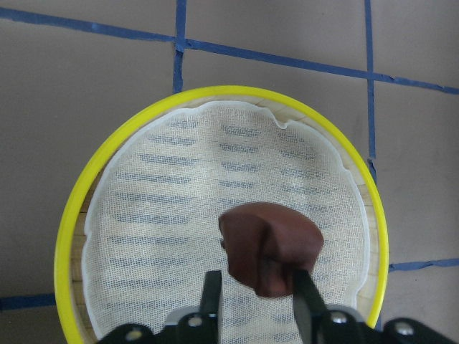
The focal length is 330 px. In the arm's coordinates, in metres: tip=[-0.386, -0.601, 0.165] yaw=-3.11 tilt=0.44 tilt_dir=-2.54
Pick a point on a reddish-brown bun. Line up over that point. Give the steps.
Reddish-brown bun: at (271, 240)
Going straight down, the gripper lands at: (257, 292)
Error right in the picture ≈ 0.023 m
Error up in the picture ≈ 0.021 m
Picture right, in the arm's axes = (cos(yaw), sin(yaw)) = (cos(-3.11), sin(-3.11)) = (-1.000, -0.032)
Picture up, in the arm's axes = (-sin(yaw), cos(yaw)) = (0.032, -1.000)
Move = error right × picture right + error up × picture up = 0.023 × (-1.000, -0.032) + 0.021 × (0.032, -1.000) = (-0.022, -0.022) m
New position = tip + move = (-0.386, -0.601) + (-0.022, -0.022) = (-0.408, -0.623) m
Length of the move = √((-0.022)² + (-0.022)²) = 0.031 m
Lined up to begin with (within 0.02 m)? 0.031 ≥ 0.02, so no
